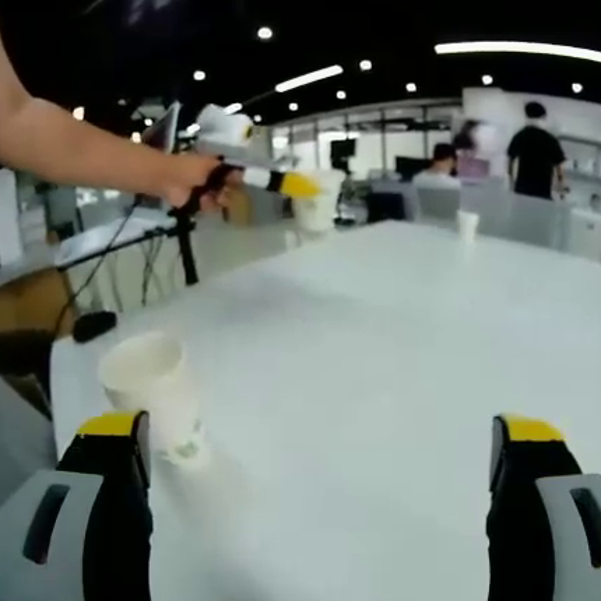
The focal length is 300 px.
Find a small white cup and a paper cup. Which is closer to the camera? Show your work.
Small white cup: pixel (468, 220), depth ≈ 80.6 cm
Paper cup: pixel (313, 213), depth ≈ 38.4 cm
Comparison: 38.4 < 80.6
Closer: paper cup
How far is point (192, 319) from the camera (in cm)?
46.7
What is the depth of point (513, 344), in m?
0.340
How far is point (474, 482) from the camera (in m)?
0.174
